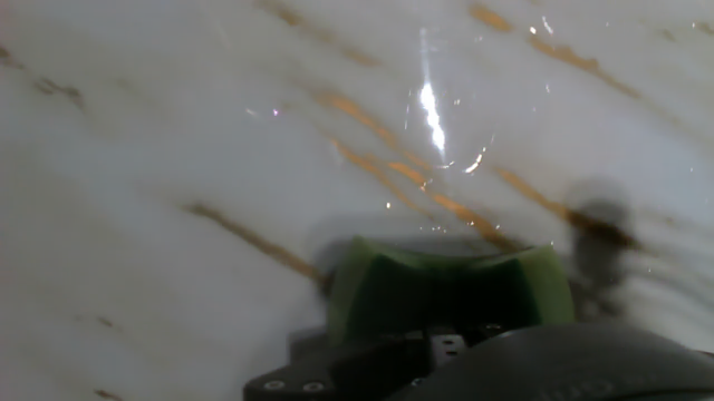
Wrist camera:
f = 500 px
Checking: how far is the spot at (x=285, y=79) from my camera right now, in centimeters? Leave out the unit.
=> 22.7
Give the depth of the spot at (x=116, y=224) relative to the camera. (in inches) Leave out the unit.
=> 9.2
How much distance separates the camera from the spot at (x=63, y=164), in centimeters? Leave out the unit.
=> 23.3
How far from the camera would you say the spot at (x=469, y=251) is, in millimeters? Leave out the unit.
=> 226
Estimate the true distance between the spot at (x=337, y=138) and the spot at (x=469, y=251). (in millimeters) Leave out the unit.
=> 78
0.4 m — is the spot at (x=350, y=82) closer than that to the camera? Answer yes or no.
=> Yes.
